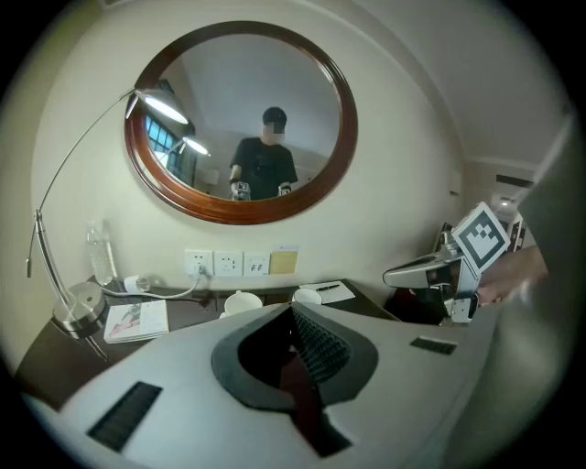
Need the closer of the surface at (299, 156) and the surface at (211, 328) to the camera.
the surface at (211, 328)
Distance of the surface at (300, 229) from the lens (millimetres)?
496 mm
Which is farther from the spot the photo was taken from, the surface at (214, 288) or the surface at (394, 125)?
the surface at (394, 125)
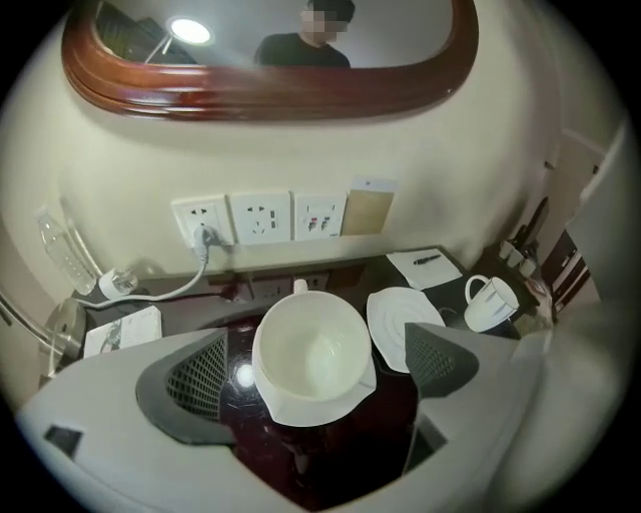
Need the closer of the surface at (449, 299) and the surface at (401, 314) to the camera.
the surface at (401, 314)
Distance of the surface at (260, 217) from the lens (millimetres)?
226 mm
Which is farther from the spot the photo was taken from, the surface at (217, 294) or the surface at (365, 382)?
the surface at (217, 294)
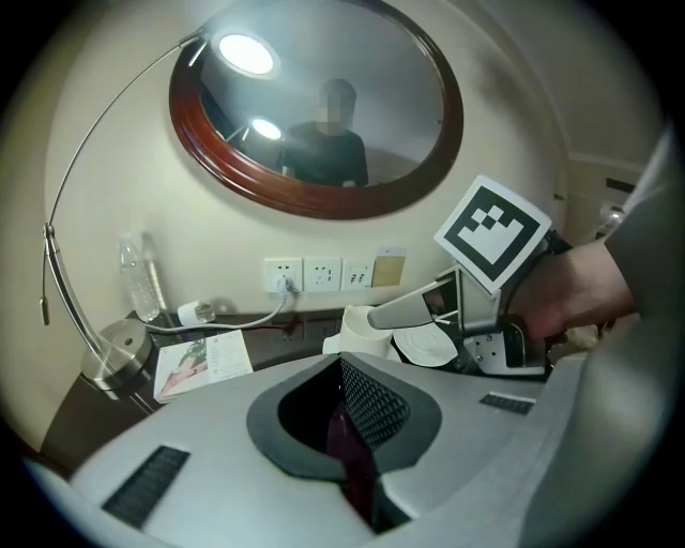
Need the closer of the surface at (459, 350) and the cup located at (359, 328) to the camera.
the cup located at (359, 328)
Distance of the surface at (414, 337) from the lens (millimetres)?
339 mm
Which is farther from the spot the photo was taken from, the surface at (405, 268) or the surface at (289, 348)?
the surface at (405, 268)
